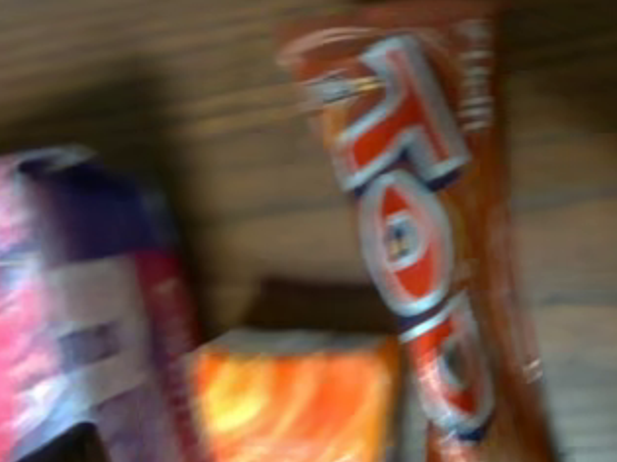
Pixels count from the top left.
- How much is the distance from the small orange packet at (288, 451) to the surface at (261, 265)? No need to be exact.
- Estimated: 6 cm.
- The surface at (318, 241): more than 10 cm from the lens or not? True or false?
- true
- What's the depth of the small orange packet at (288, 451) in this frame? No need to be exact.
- 15 cm.
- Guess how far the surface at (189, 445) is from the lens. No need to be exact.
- That's 18 cm.
